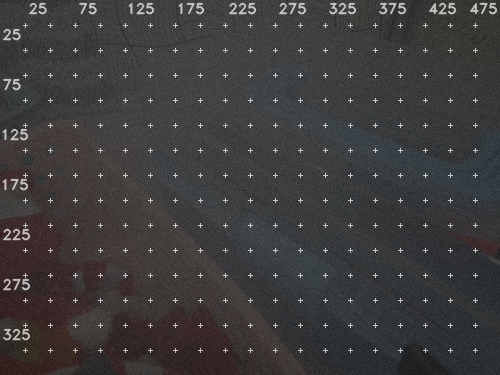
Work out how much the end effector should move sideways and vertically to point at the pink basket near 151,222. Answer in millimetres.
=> 50 to the left, then 12 up
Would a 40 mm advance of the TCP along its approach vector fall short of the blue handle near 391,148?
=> yes
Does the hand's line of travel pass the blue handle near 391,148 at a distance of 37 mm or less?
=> no
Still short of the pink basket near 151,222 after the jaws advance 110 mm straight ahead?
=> no
